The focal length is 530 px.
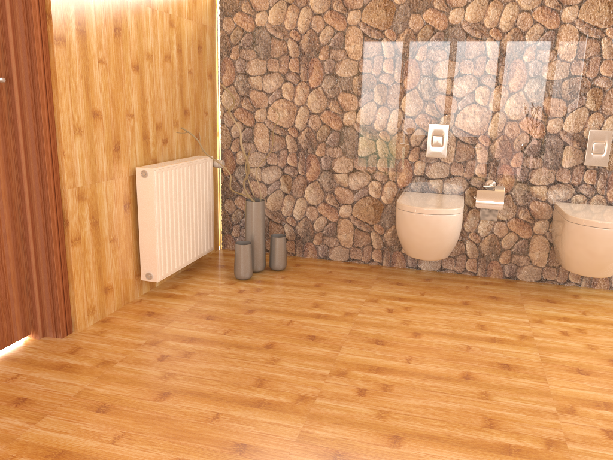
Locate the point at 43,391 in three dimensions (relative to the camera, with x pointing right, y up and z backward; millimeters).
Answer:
(-952, -585, -1926)

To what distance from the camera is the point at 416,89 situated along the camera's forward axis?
3.19 m

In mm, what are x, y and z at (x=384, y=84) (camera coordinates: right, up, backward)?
(472, 887, -3230)

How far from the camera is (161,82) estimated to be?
289cm

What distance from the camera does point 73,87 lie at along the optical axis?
7.34 feet

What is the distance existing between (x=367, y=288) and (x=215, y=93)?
1.63 m

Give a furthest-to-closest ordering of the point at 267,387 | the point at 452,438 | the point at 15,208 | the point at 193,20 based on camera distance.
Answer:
the point at 193,20, the point at 15,208, the point at 267,387, the point at 452,438

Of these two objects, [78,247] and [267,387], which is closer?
[267,387]

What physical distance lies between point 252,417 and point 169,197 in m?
1.41

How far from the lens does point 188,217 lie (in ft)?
9.99

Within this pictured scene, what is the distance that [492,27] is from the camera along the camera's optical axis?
300 centimetres

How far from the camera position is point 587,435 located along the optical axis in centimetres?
176

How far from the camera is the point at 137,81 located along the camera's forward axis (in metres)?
2.67

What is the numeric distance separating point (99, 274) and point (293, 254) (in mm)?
1441

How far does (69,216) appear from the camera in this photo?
2283mm

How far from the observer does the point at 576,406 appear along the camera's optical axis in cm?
192

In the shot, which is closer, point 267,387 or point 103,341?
point 267,387

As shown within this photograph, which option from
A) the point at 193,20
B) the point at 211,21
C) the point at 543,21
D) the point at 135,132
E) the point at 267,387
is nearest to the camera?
the point at 267,387

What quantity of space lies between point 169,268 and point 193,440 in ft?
4.44

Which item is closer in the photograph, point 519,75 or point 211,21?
point 519,75

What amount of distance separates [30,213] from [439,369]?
1811 mm

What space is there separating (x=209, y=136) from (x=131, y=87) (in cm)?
90

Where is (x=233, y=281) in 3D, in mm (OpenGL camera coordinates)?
(-429, -306, -3134)
